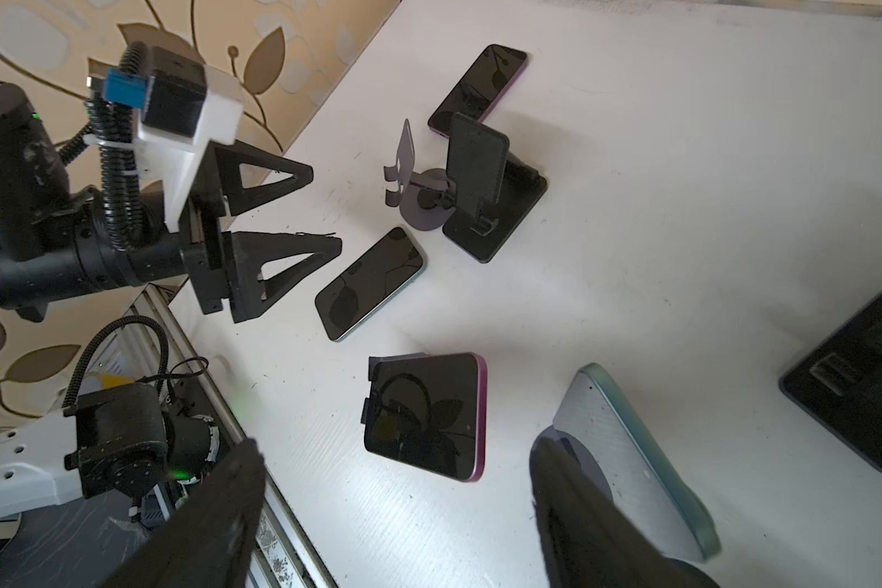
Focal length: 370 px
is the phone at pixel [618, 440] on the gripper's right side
Yep

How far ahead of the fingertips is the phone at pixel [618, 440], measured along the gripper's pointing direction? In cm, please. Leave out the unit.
4.9

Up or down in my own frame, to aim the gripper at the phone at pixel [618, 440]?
down

